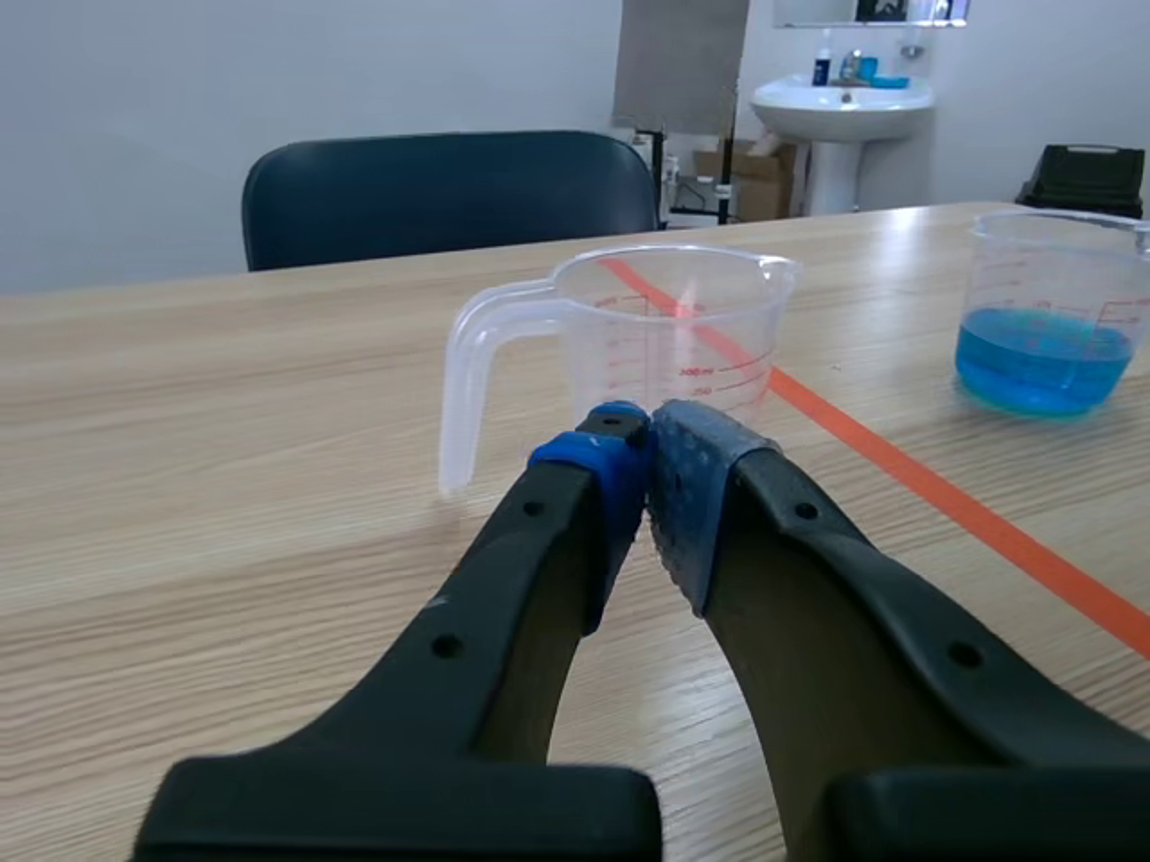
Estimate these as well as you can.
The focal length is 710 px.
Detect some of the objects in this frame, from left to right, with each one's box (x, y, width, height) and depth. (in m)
1. dark blue chair: [243, 131, 415, 140]; 0.698 m
2. clear plastic measuring cup: [440, 244, 360, 248]; 0.247 m
3. red tape strip: [602, 259, 548, 400]; 0.256 m
4. cardboard box: [694, 140, 102, 81]; 2.255 m
5. white pedestal sink: [751, 75, 183, 141]; 2.020 m
6. clear plastic measuring cup: [956, 210, 194, 205]; 0.332 m

